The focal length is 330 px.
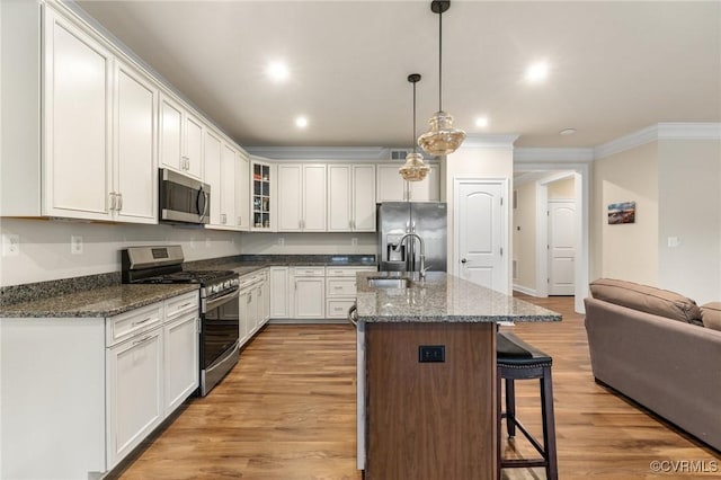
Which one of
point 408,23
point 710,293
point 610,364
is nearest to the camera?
point 408,23

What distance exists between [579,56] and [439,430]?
291 centimetres

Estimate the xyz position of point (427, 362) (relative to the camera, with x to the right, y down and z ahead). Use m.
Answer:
(0.31, 0.56, 1.50)

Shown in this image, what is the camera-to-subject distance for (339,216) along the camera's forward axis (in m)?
4.94

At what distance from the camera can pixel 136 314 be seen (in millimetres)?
1812

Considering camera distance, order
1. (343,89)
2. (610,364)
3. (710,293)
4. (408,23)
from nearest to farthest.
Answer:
(408,23)
(610,364)
(343,89)
(710,293)

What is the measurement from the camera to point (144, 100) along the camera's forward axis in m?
2.33

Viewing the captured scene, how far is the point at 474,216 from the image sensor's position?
4.64 m

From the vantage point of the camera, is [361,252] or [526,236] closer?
[361,252]

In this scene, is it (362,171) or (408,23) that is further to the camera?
(362,171)

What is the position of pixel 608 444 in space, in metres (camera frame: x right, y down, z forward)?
(1.53, 1.26, 2.01)

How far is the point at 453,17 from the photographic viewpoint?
2.14 meters

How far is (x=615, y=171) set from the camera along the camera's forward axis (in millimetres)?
4871

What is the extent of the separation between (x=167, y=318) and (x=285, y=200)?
301cm

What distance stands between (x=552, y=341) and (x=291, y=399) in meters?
3.19

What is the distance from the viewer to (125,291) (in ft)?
7.05

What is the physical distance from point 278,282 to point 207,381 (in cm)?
215

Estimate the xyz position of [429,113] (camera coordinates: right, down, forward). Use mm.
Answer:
(796, -1457, 3768)

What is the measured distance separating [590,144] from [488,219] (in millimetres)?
2180

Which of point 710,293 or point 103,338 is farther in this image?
point 710,293

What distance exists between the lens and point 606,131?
4418mm

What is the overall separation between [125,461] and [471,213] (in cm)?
433

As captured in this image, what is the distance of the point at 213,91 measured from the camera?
10.6 ft
